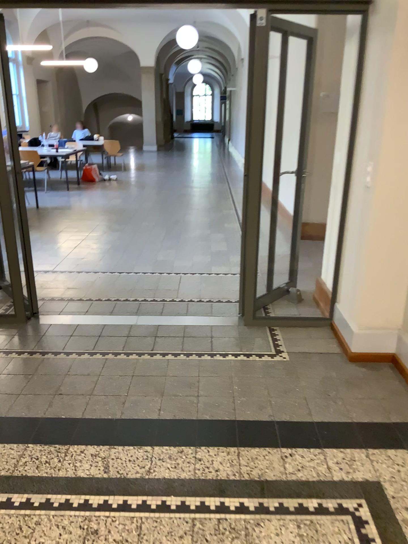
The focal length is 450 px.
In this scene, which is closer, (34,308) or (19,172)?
(19,172)

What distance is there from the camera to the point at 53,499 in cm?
185

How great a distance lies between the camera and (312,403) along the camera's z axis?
248cm

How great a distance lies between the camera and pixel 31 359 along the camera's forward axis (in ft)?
9.55

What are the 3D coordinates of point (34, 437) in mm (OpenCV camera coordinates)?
(-821, 834, 2193)

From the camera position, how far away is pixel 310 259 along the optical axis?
5.00m

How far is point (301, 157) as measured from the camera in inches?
140

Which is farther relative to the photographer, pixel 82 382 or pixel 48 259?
pixel 48 259

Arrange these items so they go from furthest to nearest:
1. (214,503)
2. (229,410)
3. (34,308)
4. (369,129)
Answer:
1. (34,308)
2. (369,129)
3. (229,410)
4. (214,503)

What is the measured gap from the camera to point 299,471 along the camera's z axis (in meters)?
2.01

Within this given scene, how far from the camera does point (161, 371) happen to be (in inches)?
110

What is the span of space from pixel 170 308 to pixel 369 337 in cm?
155

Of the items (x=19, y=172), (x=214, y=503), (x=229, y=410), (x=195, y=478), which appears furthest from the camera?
(x=19, y=172)

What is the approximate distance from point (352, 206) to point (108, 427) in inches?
79.6

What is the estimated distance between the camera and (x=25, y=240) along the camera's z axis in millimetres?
3309

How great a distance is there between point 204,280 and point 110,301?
37.3 inches

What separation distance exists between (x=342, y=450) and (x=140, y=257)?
315 centimetres

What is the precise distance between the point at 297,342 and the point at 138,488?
160cm

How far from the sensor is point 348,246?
305cm

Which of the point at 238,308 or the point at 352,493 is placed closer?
the point at 352,493

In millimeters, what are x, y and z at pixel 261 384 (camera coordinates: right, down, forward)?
(342, 697, 2652)

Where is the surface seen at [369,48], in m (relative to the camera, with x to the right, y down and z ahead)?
(0.95, -1.24, 2.59)

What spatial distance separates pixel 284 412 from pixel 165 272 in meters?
2.34
